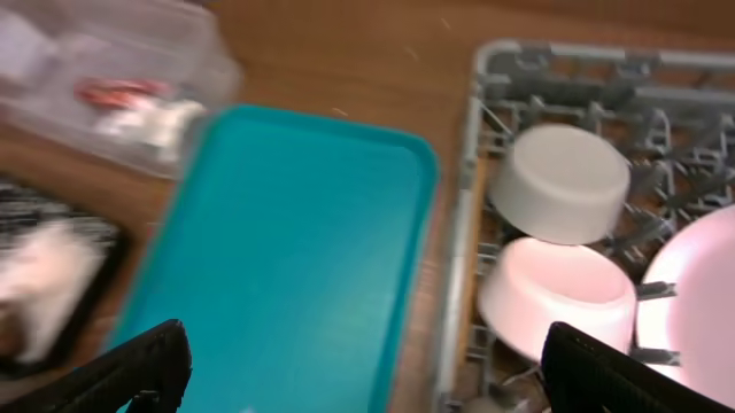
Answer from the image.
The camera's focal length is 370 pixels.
Prompt: Do you need to move left to be aligned with the pink plate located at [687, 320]? Reply YES or NO.
Response: NO

Prompt: From the wrist camera view, is the teal tray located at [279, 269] on the gripper's left side? Reply YES or NO.
Response: YES

Prompt: How far in front of the end effector tip, along its axis, is the pink plate, in centimetres?
Response: 17.1 centimeters

Prompt: So how far away from us is the teal tray in this picture, in centimetres?
Response: 42.0 centimeters

